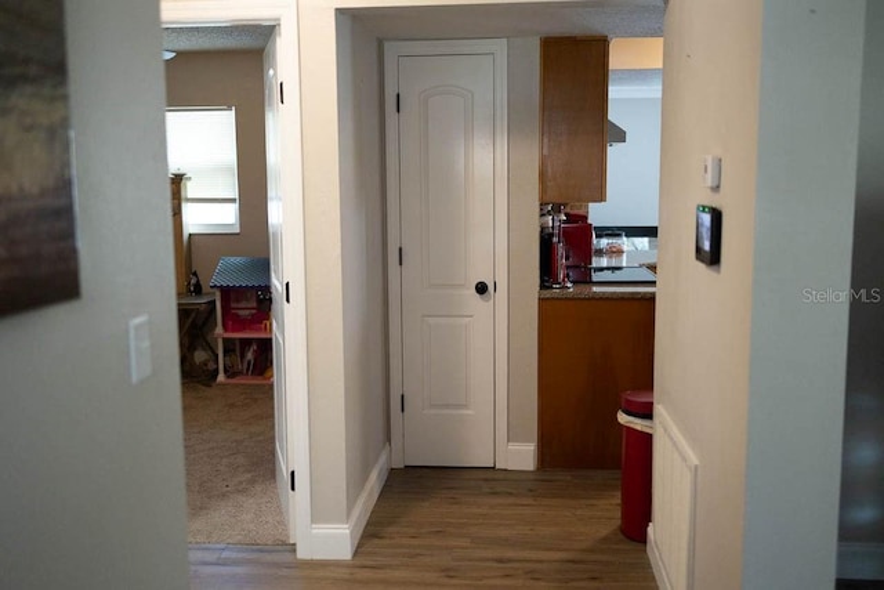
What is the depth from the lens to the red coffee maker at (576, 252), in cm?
486.7
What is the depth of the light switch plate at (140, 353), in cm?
155.9
